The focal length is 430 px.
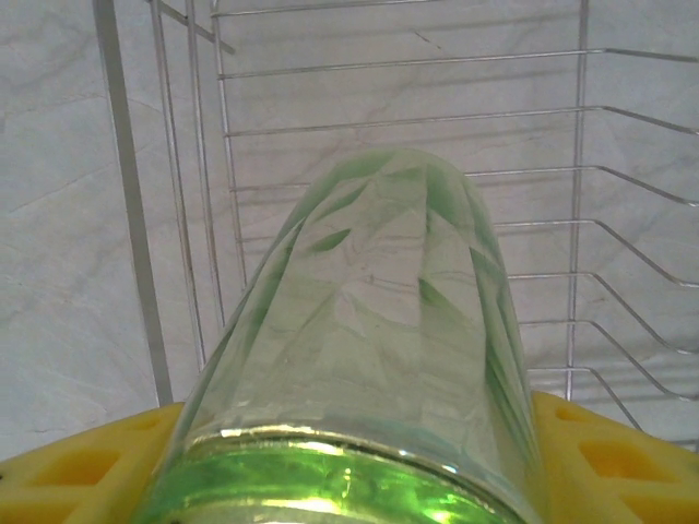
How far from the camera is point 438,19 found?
9.67 inches

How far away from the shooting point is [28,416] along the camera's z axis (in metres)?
0.297

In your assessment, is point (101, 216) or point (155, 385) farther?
point (155, 385)

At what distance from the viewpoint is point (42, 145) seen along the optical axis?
0.261m

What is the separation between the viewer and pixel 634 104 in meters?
0.254

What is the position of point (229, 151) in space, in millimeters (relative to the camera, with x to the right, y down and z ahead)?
(-69, -68, 261)

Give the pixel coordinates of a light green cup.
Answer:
(371, 328)

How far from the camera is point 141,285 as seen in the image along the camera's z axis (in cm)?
27.8

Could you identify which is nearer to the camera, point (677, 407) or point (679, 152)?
point (679, 152)

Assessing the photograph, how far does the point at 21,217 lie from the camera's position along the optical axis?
0.270 metres

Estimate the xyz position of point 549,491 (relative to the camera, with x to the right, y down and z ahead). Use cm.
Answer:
(3.4, 3.7, 6.9)

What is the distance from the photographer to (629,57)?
0.249 meters

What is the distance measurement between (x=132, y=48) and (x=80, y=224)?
0.112 metres

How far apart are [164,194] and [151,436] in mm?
221

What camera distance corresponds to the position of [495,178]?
263mm

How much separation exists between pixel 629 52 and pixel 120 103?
11.92 inches

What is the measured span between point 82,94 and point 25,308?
0.145 m

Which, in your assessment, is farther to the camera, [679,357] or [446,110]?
[679,357]
